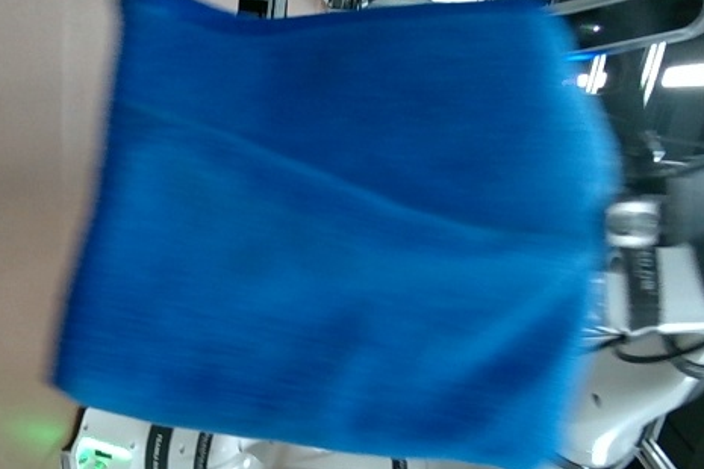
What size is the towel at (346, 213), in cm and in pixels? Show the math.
Physical size ≈ 13.8 cm
Edges: (100, 180), (605, 249)
Size in the image = √((605 - 100)² + (249 - 180)²) = 510 px
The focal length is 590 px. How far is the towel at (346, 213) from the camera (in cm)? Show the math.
Depth = focal length · physical size / size in the image = 590 · 13.8 / 510 = 16.0 cm
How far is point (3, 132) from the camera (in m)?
0.598
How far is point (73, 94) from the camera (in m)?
0.716
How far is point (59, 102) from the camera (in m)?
0.688
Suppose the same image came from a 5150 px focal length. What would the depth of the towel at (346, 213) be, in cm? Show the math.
Depth = focal length · physical size / size in the image = 5150 · 13.8 / 510 = 139.4 cm
